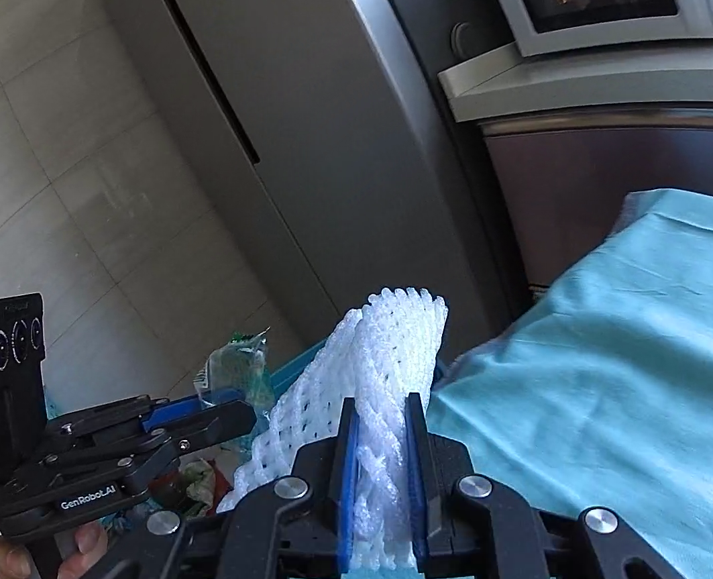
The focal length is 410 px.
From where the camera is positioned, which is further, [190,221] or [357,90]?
[190,221]

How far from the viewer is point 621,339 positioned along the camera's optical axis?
0.20m

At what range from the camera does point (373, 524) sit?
92 millimetres

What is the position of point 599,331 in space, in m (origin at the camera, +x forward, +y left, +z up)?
(0.210, -0.141, -0.024)

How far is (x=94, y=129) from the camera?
1.01m

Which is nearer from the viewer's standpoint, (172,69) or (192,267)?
(172,69)

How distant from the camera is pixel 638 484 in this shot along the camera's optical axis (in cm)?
13.4

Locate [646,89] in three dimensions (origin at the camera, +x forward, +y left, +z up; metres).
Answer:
(0.362, -0.343, 0.248)

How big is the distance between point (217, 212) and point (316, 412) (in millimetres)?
1267

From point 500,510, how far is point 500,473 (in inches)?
5.02

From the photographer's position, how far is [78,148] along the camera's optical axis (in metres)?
0.99

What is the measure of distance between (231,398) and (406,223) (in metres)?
0.55

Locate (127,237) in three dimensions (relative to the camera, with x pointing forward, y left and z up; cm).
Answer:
(112.0, 70.6, 16.7)

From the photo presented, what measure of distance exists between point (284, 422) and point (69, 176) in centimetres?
125.1

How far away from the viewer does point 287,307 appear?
54.79 inches

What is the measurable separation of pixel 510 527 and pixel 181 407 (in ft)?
0.65

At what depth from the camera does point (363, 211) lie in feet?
2.54

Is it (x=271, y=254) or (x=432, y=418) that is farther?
(x=271, y=254)

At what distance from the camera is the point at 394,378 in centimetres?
12.3

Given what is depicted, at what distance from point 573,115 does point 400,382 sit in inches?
20.08

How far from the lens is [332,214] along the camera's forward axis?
0.85 metres

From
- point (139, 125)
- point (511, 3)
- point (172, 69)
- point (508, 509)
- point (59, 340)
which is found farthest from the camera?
point (139, 125)

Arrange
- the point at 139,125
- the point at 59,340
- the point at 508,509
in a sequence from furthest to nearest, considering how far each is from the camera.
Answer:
the point at 139,125
the point at 59,340
the point at 508,509
